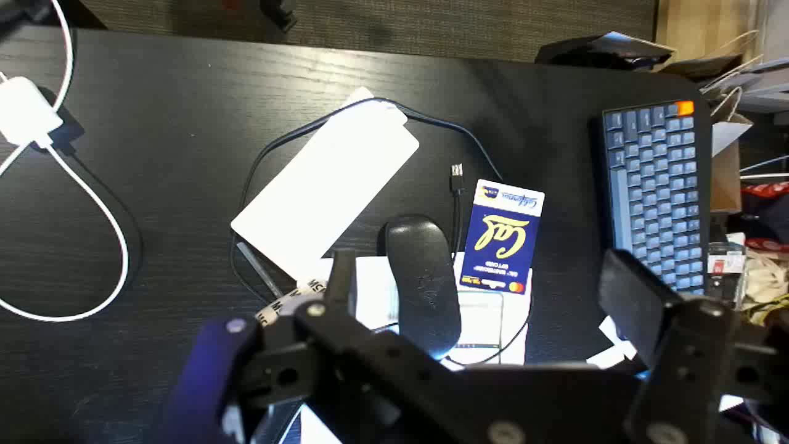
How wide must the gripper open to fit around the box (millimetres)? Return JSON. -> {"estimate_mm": 95}
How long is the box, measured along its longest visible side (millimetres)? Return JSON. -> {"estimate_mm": 219}
